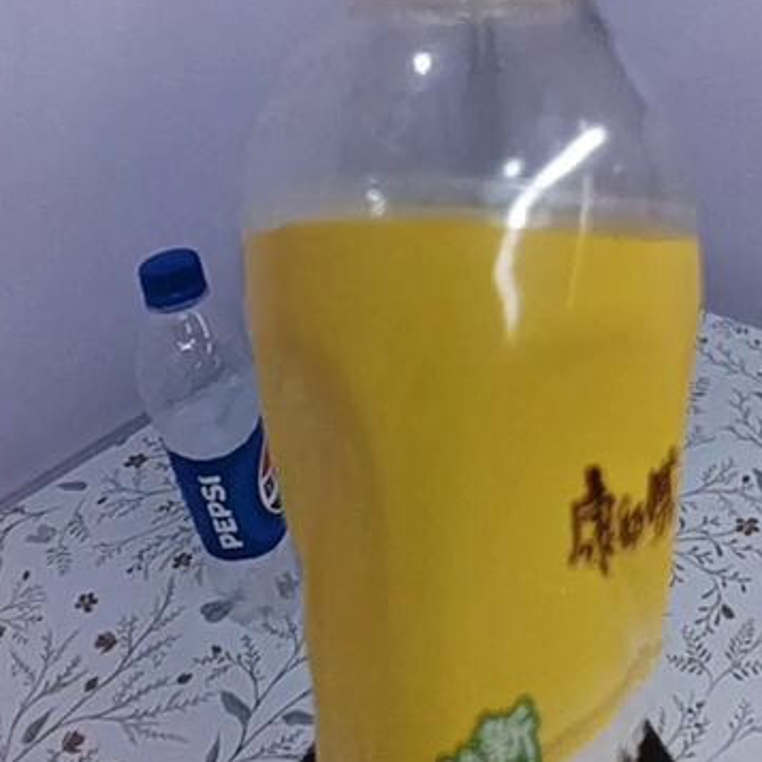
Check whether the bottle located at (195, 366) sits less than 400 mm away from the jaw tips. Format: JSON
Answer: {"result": true}
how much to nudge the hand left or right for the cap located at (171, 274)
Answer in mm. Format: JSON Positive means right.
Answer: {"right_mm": -141}
